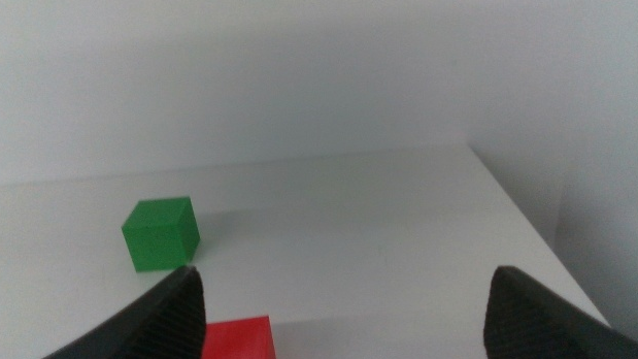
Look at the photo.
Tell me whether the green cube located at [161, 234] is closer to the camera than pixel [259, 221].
yes
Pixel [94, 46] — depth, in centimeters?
57.1cm
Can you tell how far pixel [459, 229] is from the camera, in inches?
18.6in
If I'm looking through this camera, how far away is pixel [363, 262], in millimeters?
436mm
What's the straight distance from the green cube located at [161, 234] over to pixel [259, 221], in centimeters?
12.3cm
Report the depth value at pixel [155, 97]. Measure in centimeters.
60.2cm
